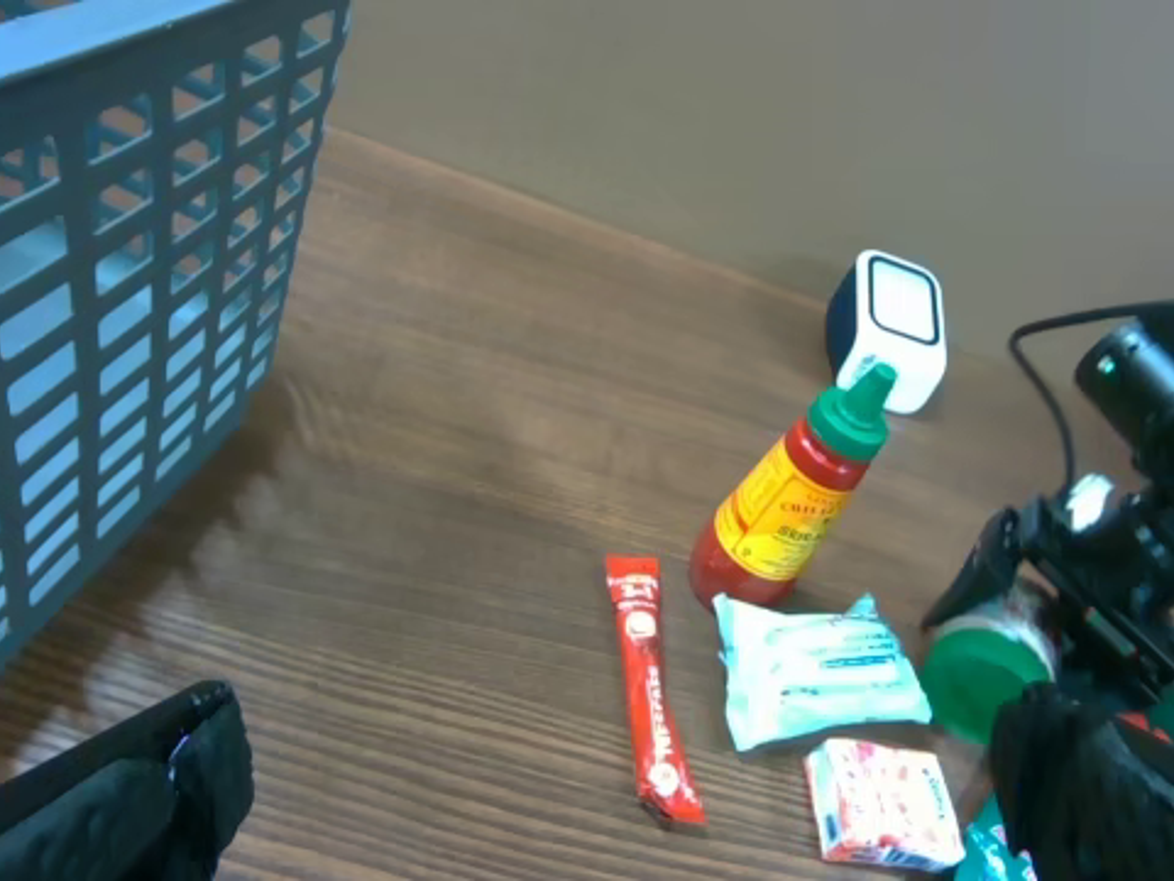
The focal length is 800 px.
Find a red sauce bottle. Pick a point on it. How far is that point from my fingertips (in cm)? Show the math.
Where the fingertips would meet: at (625, 724), depth ≈ 9.5 cm
Red sauce bottle: at (764, 534), depth ≈ 44.0 cm
Ahead = object depth - fingertip depth = 44.0 - 9.5 = 34.5 cm
Right of the fingertips ≈ 7.3 cm
Down from the fingertips ≈ 1.7 cm
Straight-line distance = √(ahead² + right² + down²) = √(34.5² + 7.3² + 1.7²) = 35.3 cm
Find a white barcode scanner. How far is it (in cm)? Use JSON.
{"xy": [884, 314], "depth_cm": 69.1}
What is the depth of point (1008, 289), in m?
0.807
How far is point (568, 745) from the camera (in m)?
0.394
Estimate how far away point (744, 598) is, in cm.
46.5
